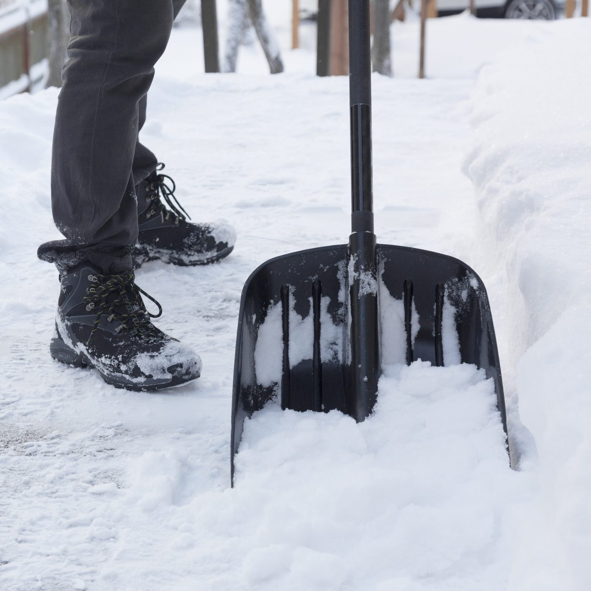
**distance from camera to the boot sole at (112,380) in metres? Tell me briefly.**
It's 1.79 m away.

**For this image, is pixel (58,433) less than 0.8 m away from the camera? (yes/no)**
No.

**For pixel (171,478) and the black hiking boot at (117,333), whose distance to the camera is larger? Tell me briefly.**
The black hiking boot at (117,333) is further.

**What is the depth value of the black shovel blade at (321,327) in metres? Tell me briefly.**
Its depth is about 1.65 m.

